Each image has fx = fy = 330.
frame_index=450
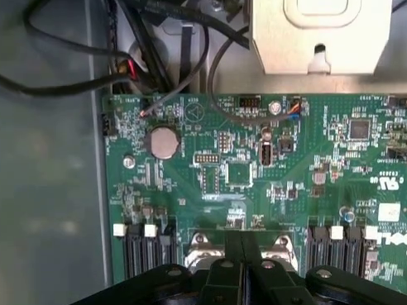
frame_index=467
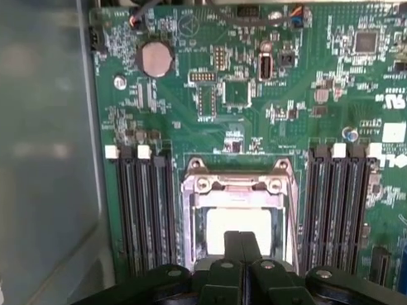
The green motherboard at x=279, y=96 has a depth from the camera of 19.5 centimetres.
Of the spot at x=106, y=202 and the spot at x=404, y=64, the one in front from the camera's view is the spot at x=404, y=64.
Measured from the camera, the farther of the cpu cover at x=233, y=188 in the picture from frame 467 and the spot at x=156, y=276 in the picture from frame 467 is the cpu cover at x=233, y=188 in the picture from frame 467.
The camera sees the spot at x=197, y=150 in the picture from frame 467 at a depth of 21.0 centimetres.
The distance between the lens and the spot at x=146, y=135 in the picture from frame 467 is 21.1 centimetres.
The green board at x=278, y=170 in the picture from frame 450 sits 20.6 centimetres from the camera.
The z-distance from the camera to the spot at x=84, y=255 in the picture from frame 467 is 20.2 centimetres.
